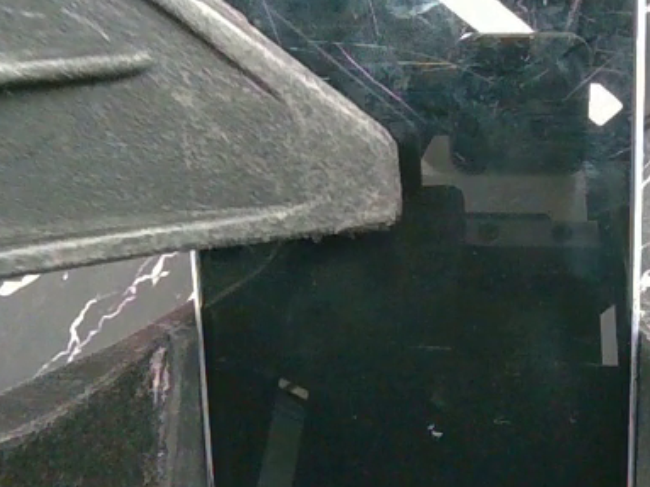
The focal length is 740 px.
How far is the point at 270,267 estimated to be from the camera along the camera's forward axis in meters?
0.118

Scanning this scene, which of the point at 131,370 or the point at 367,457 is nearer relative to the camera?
the point at 131,370

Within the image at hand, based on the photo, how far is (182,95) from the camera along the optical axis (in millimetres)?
95

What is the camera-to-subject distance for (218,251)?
11.8 centimetres

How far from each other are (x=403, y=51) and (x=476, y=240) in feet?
0.101

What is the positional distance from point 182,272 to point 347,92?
0.373 m

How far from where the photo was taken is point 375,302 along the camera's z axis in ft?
0.386

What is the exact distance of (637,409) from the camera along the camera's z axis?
112 millimetres

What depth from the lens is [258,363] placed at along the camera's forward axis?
123mm

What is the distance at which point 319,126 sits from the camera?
9.6 cm

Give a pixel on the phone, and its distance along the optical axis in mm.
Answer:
(411, 228), 114 mm

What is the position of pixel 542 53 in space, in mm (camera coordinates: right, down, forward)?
(32, -29, 106)

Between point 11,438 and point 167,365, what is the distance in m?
0.034

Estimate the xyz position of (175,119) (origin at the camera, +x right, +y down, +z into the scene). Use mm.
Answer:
(-18, -15, 96)

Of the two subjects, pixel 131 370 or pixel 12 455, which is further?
pixel 131 370

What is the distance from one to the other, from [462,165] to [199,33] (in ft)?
0.141

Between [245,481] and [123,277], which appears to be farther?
[123,277]

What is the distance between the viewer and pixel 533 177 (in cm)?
11.0
